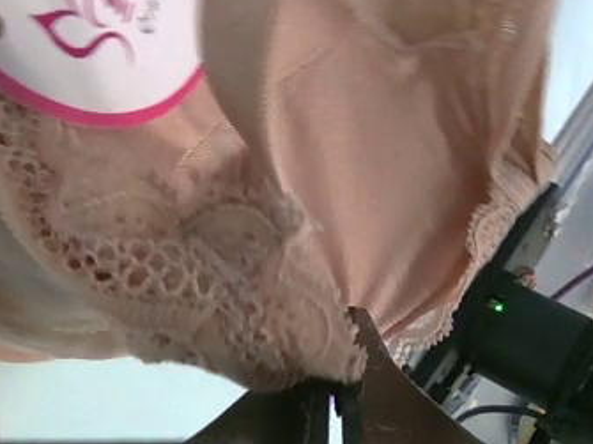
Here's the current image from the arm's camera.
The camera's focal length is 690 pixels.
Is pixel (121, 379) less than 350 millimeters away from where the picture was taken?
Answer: yes
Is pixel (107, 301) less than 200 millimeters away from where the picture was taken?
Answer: yes
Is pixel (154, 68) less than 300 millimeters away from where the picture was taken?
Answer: yes
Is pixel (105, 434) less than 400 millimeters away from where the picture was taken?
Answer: yes
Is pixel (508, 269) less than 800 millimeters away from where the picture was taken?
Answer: yes
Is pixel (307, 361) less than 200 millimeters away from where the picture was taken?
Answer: yes
